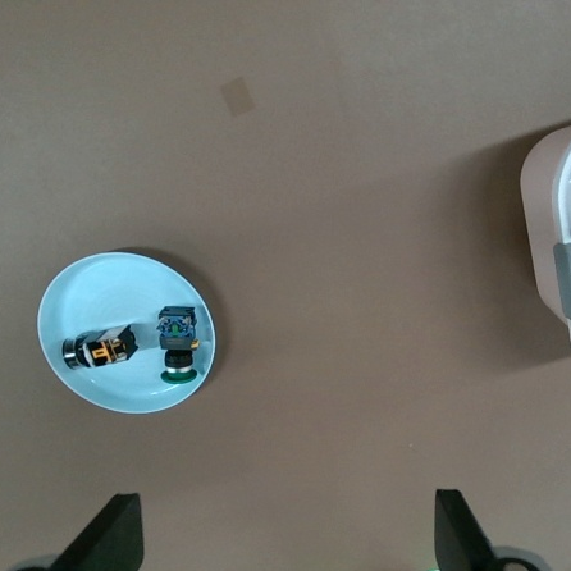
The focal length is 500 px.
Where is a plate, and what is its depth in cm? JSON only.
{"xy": [103, 288], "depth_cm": 52.2}
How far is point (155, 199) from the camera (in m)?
0.49
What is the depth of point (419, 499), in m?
0.63
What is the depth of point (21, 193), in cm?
48.9
